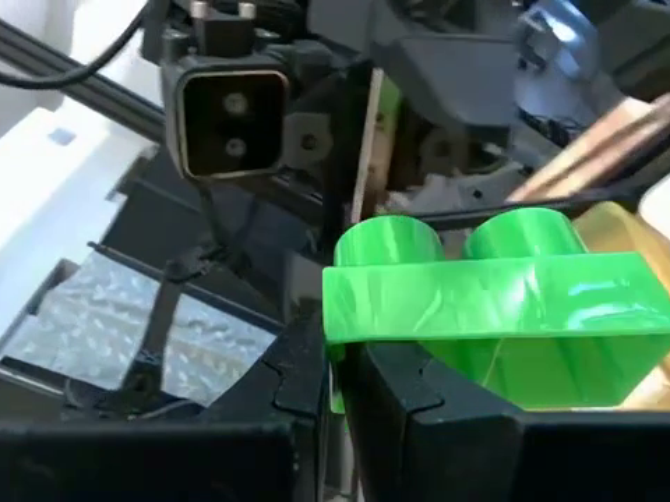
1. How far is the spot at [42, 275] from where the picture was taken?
10.3 feet
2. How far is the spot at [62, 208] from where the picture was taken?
11.4 feet
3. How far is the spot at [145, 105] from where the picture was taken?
1.7 feet
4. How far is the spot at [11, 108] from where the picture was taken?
11.6 feet
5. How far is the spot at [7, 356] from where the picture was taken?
6.1 feet
